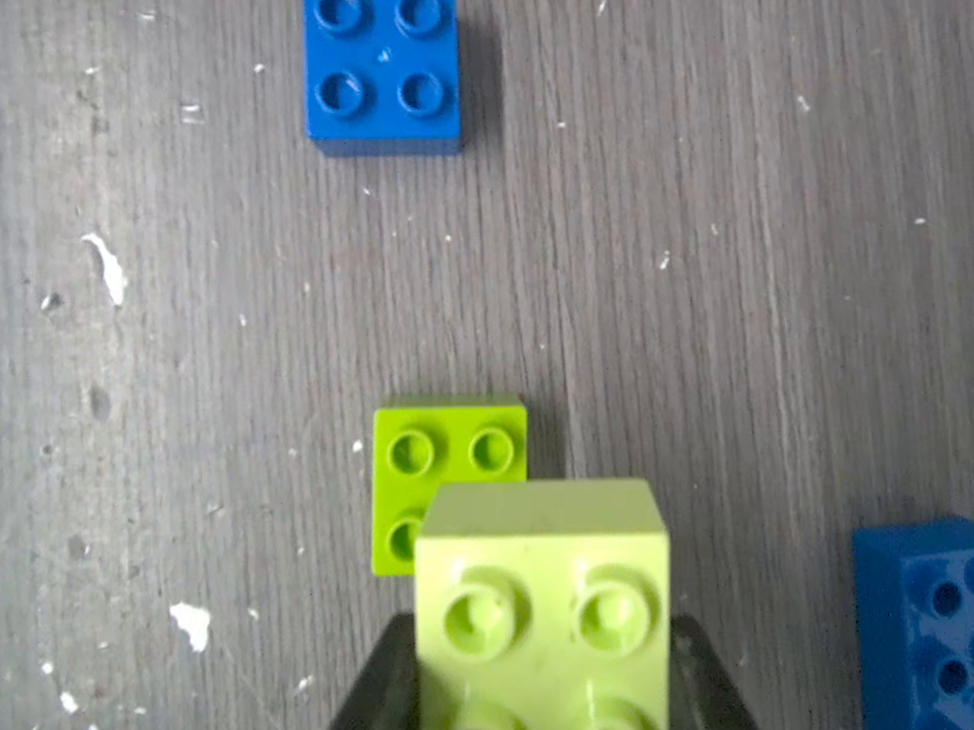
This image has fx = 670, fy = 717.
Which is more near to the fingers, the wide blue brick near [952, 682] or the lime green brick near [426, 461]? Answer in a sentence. That would be the lime green brick.
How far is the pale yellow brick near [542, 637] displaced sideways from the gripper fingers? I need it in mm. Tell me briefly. Looks like 3 millimeters to the left.
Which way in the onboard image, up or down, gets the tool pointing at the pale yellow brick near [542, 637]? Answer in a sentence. Move the hand up.
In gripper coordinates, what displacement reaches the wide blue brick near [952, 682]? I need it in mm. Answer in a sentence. Move the gripper 86 millimeters to the right, 58 millimeters down and 34 millimeters forward.
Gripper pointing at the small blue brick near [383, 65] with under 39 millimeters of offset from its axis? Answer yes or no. no
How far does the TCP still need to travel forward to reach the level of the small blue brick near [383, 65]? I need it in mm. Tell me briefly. 80 millimeters in the pointing direction.
